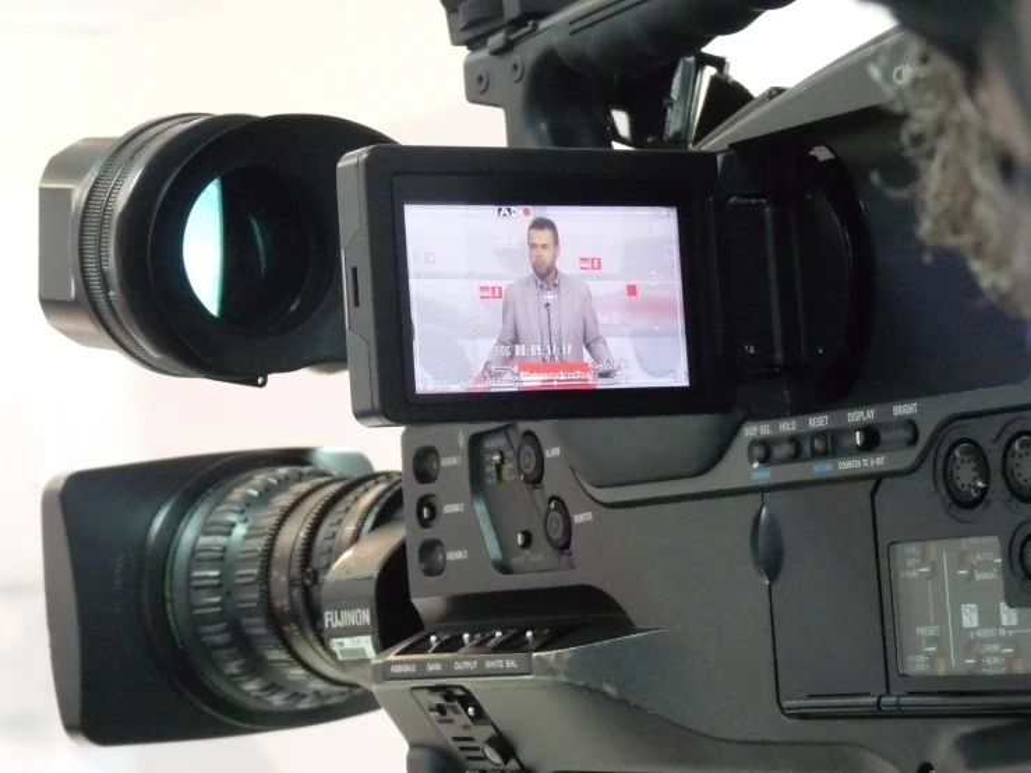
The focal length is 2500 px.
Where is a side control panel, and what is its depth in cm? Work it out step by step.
Position in the image: (469, 653)
Edge pixels: (377, 666), (569, 629)
Size in pixels = √((569 - 377)² + (666 - 629)²) = 196 px
Real size ≈ 5.3 cm
Depth = focal length × real size / size in pixels = 2500 × 5.3 / 196 = 67.6 cm
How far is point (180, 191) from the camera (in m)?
0.727
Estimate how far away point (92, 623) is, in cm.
83.3
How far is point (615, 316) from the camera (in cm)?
61.3
